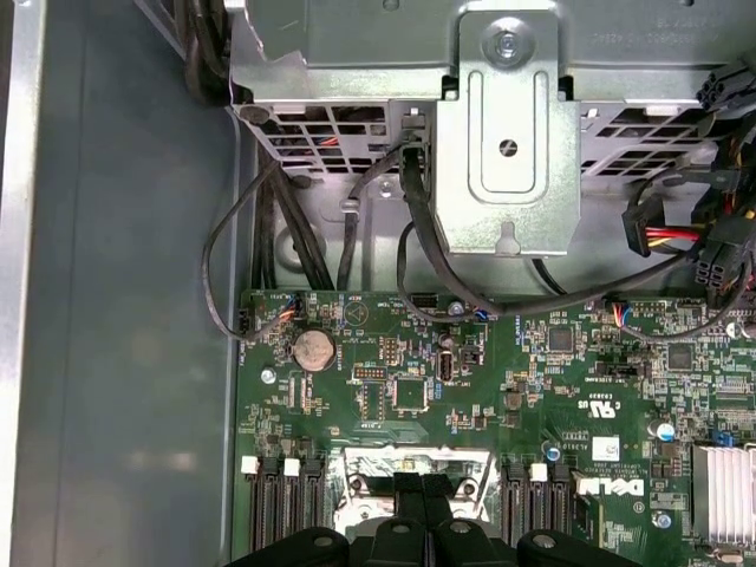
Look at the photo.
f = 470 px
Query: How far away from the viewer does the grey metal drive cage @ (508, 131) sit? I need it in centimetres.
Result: 15.6 cm
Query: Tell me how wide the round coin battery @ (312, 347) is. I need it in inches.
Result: 0.9 in
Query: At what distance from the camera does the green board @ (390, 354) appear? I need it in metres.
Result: 0.236 m
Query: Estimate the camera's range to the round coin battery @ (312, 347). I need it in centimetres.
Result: 23.2 cm
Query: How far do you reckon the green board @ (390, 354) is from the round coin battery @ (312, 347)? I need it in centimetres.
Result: 3.9 cm
